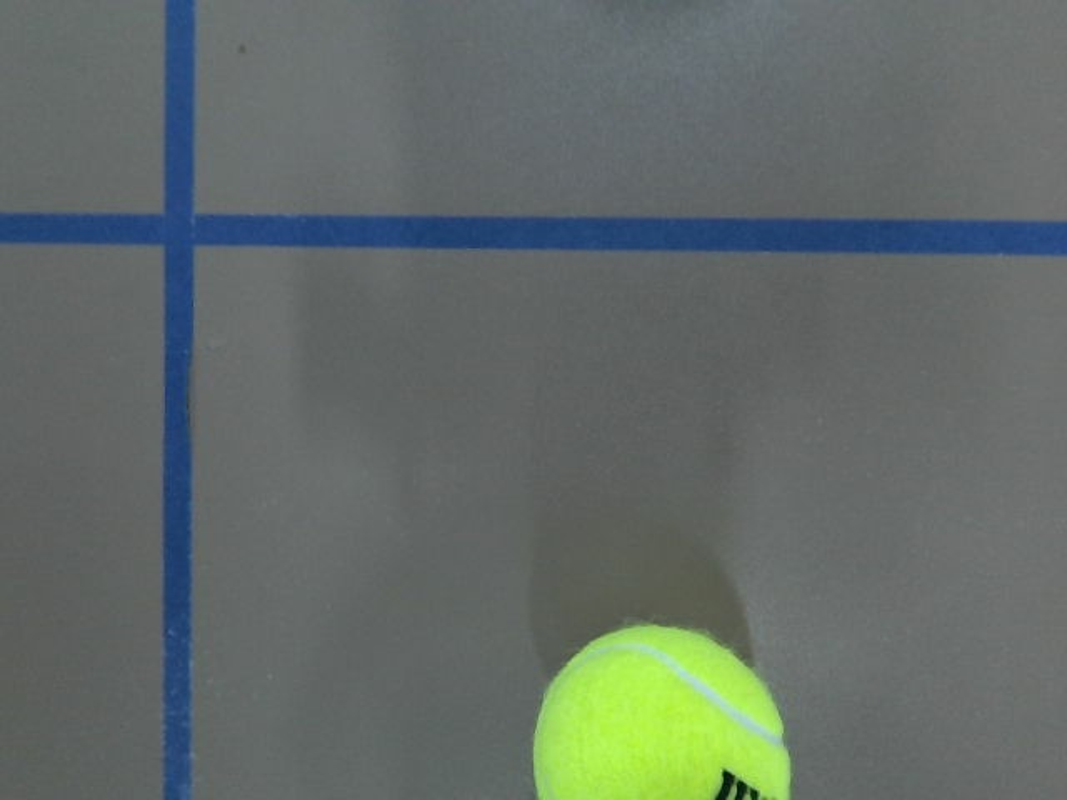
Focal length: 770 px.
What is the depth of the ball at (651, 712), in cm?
18.9
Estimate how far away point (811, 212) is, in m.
0.22
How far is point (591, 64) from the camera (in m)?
0.22
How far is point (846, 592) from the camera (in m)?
0.23
